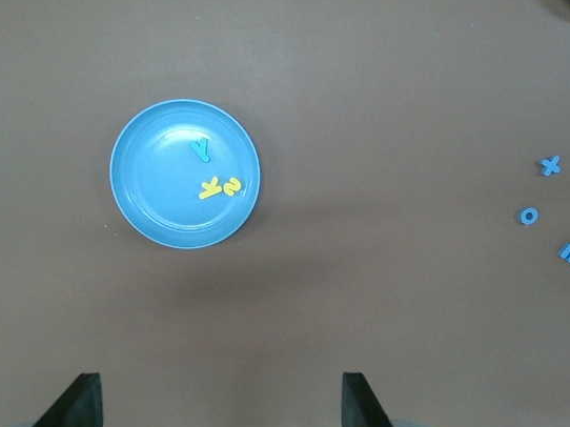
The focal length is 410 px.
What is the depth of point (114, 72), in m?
0.528
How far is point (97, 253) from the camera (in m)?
0.583
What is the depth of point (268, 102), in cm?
54.2
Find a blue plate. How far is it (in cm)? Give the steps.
Pixel: (184, 160)
Endpoints: (110, 174), (259, 174)
Size in pixels = 259 - 110 = 149 px
Physical size ≈ 19.7 cm
Depth = focal length * physical size / size in pixels = 410 * 19.7 / 149 = 54.2 cm
